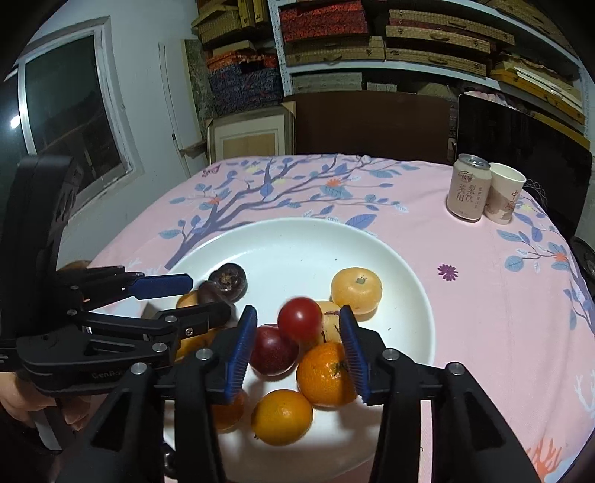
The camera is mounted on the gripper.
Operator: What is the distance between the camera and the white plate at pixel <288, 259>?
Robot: Around 255 millimetres.
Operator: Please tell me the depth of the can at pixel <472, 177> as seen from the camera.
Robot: Around 238 millimetres.
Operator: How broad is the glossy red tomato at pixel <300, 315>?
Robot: Around 28 millimetres.
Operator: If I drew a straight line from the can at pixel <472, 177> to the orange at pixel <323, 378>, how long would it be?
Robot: Around 312 millimetres.
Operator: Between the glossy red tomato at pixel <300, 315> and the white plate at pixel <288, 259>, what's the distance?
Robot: Around 124 millimetres.
